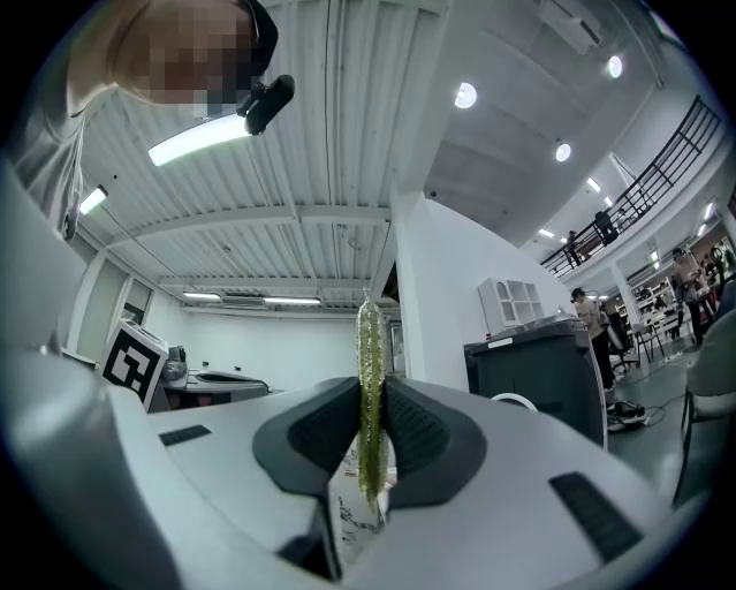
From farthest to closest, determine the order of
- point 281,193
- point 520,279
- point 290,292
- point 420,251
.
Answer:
1. point 290,292
2. point 520,279
3. point 281,193
4. point 420,251

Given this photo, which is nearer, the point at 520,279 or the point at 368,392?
the point at 368,392

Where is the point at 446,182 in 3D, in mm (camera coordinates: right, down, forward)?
(1632, -2356, 3089)

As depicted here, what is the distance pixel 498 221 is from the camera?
12.926ft

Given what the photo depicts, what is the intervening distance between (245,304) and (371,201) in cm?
395.7

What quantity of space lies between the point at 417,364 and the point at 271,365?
4503 millimetres

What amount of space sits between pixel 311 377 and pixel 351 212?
395.9 centimetres

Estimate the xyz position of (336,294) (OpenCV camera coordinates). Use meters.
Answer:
(-0.712, -0.013, 3.953)

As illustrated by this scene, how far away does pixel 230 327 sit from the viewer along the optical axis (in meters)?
4.29

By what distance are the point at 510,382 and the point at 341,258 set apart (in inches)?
103.70

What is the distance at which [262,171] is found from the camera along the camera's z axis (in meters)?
1.35

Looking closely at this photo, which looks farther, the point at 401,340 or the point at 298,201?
the point at 401,340

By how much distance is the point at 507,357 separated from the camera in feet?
2.05

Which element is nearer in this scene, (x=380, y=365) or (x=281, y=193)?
(x=380, y=365)

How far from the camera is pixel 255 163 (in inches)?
48.35

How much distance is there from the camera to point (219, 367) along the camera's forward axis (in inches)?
152.17

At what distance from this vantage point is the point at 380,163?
1.40 m

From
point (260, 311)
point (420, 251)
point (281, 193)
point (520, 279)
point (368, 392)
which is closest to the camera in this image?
point (368, 392)

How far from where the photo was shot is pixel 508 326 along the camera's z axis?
5.591ft

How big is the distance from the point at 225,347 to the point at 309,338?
255.1 cm

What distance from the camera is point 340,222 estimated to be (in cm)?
183.2

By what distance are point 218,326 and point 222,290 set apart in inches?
56.79

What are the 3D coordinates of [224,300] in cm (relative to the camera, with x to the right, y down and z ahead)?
(-371.9, 14.2, 378.8)
